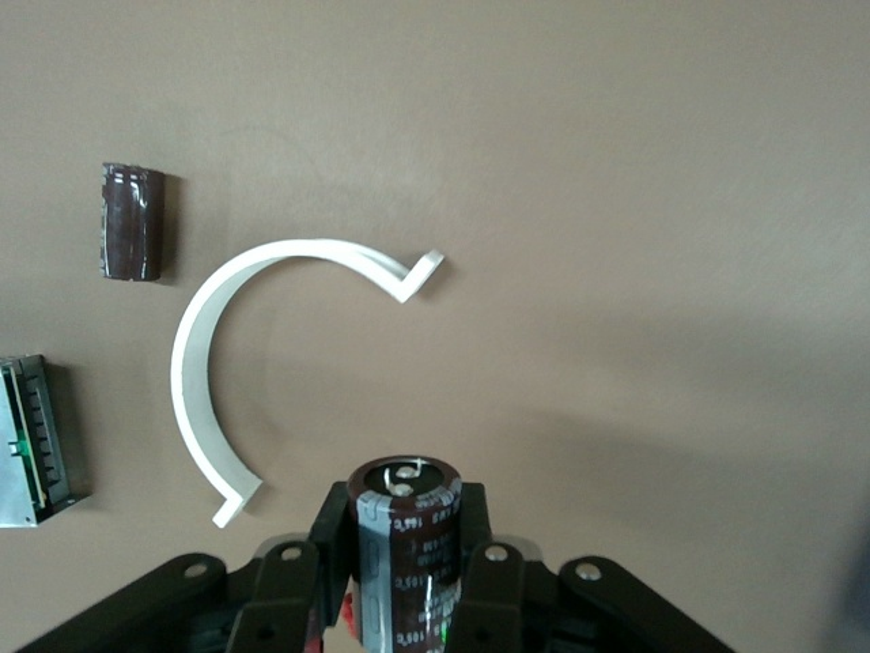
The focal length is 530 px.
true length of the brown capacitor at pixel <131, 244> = 2.4 inches
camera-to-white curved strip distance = 11.9 inches
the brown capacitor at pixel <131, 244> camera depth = 11.2 inches
